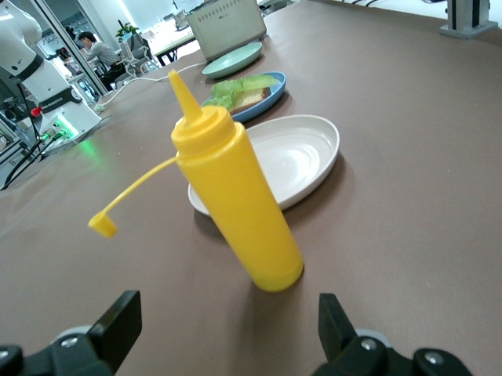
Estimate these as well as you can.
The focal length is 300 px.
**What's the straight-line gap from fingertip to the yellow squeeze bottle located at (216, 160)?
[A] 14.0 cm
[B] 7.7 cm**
[B]

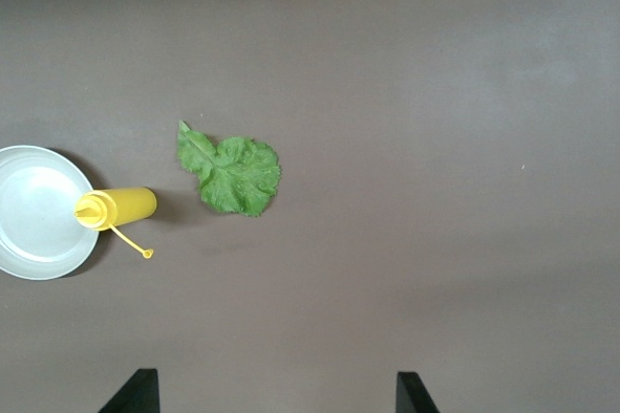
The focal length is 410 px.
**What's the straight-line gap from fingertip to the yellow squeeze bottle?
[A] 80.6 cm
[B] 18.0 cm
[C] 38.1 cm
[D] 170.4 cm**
[C]

